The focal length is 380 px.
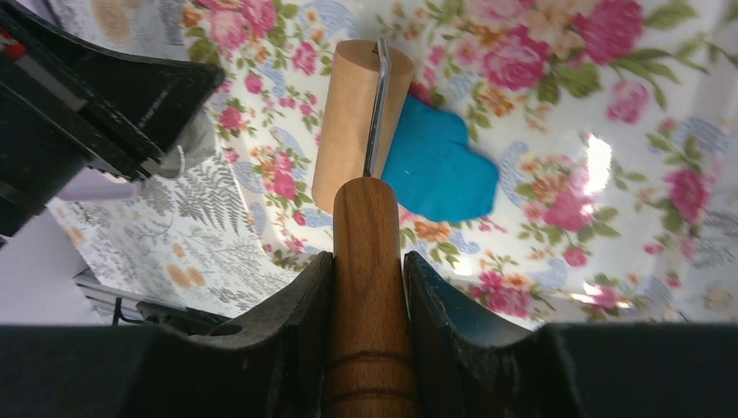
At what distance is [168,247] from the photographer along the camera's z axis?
45.6 centimetres

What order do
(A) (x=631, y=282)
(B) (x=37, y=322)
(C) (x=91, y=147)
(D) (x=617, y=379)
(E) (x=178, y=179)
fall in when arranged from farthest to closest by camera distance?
(B) (x=37, y=322)
(E) (x=178, y=179)
(A) (x=631, y=282)
(C) (x=91, y=147)
(D) (x=617, y=379)

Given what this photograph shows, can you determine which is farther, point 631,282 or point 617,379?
point 631,282

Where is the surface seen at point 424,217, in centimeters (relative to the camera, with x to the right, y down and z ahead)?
(3.8, 0.6, 25.5)

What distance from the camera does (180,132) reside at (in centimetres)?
24.4

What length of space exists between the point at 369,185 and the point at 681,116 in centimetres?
14.5

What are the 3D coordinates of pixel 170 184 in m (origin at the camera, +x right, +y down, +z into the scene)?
(-0.202, -0.025, 0.385)

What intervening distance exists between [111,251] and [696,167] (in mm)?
651

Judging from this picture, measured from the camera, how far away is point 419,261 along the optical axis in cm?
12.6

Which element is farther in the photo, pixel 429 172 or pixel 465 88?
pixel 429 172

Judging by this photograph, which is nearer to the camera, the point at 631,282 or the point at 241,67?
the point at 631,282

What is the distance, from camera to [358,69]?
0.170m

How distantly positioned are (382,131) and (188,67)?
0.148 metres

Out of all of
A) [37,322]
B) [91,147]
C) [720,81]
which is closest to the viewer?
[720,81]

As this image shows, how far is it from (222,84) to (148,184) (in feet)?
0.620

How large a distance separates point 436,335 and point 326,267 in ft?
0.196

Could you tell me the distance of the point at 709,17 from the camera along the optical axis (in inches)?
5.80

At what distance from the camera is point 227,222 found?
0.371m

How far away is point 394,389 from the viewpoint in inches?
3.76

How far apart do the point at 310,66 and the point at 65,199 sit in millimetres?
447

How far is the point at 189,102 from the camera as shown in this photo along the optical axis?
25.0 cm

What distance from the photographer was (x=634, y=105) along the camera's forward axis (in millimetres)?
172

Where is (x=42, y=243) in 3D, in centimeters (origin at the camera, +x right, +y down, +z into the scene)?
(-56.4, 6.0, 65.0)
